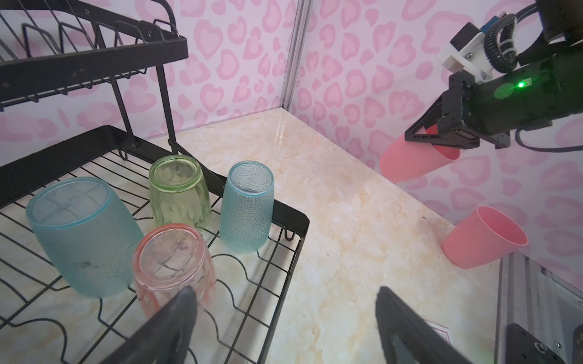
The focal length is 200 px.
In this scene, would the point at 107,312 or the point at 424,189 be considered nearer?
the point at 107,312

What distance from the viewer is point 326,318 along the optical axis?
289 mm

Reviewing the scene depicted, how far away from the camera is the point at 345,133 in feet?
2.225

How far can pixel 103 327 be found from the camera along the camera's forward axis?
226 millimetres

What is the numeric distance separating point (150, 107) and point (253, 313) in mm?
474

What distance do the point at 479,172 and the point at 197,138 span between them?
2.234 ft

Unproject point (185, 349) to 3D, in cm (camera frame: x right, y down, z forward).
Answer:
(-4.1, 6.6, 8.5)

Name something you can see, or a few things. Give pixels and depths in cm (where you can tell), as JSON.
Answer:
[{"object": "yellow-green cup", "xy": [178, 192], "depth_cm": 25.2}, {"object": "clear pink cup", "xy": [170, 261]}]

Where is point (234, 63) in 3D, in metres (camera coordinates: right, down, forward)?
(-0.140, -0.307, 0.563)

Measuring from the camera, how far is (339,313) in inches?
11.72

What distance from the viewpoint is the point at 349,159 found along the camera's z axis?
59.5cm

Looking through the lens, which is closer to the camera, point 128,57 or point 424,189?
point 128,57

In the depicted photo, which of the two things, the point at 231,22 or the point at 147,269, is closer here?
the point at 147,269

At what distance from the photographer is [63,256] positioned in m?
0.184

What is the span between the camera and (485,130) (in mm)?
233

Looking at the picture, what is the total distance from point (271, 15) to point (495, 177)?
67.1 centimetres

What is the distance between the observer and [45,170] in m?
0.315

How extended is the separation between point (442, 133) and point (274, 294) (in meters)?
0.284
